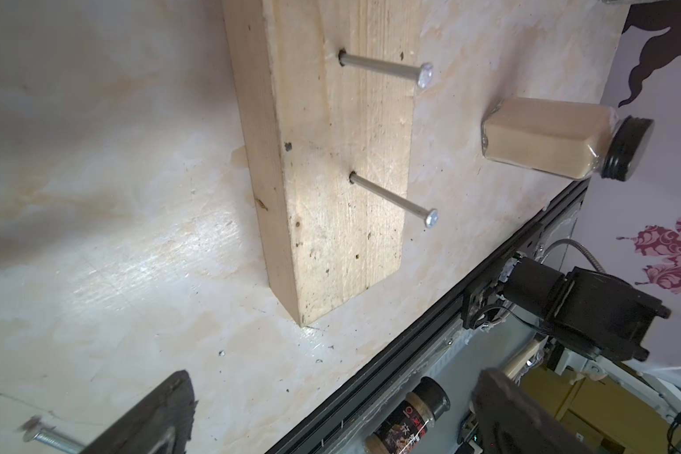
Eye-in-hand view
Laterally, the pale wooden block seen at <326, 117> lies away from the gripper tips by 0.2 cm left.
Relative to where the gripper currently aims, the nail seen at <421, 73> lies 3.0 cm right and 8.5 cm up.
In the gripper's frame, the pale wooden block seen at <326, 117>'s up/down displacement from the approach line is 6.9 cm up.
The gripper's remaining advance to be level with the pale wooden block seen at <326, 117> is 6.6 cm.
